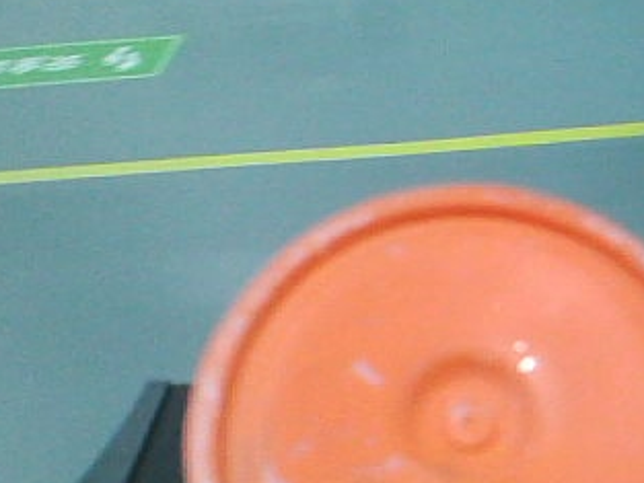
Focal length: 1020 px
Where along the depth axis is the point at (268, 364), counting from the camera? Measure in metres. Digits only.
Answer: 0.09
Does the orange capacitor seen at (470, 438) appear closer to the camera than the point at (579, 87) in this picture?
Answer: Yep
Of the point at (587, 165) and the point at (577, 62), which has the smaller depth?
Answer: point at (587, 165)
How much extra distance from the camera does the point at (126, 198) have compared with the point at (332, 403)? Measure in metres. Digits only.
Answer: 2.11
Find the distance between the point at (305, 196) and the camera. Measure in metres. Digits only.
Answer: 2.07
